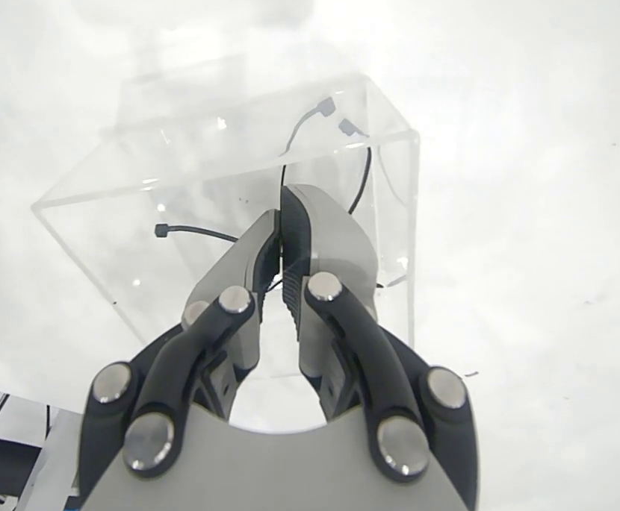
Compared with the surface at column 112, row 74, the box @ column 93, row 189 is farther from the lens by 0.028 metres.
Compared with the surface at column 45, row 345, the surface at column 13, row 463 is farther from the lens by 0.659 metres.
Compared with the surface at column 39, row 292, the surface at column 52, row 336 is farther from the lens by 0.025 metres.
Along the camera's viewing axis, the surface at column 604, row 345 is 0.210 metres out.
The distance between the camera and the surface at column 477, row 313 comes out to 0.186 metres.
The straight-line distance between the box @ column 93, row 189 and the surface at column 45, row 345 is 0.124 metres.
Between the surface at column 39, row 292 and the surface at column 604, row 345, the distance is 0.303 metres.
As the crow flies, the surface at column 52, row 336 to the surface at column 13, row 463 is 1.008 metres.
